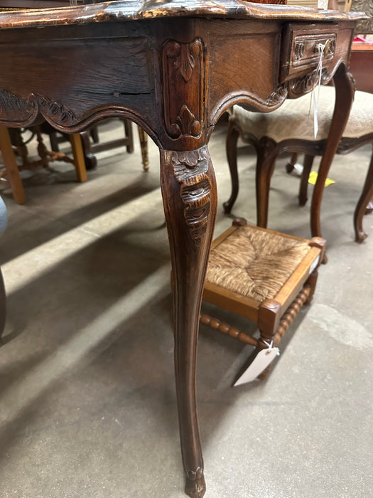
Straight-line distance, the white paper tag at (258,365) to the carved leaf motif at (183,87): 25 in.
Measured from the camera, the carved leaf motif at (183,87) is 23 in away.
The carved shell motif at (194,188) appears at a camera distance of 25 in.
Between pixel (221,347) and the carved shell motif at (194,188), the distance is 24 in.
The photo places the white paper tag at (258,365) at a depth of 39 in.
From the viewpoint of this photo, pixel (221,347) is 45 in away.
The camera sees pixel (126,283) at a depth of 54 in.
